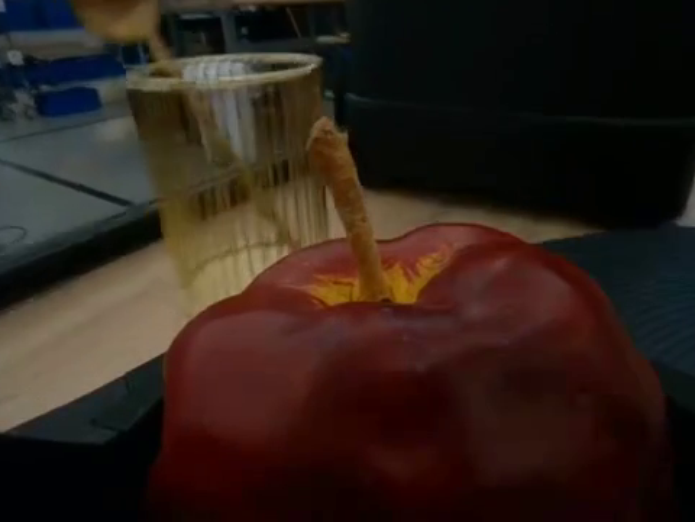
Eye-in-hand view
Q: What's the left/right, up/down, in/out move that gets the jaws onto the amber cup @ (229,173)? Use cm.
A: 6.2cm left, 2.7cm up, 8.7cm forward
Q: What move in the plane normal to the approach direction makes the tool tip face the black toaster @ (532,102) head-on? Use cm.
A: 8.7cm right, 5.2cm up
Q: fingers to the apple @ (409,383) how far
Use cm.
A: approximately 5.1cm
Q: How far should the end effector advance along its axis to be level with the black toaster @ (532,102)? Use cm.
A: approximately 18.6cm
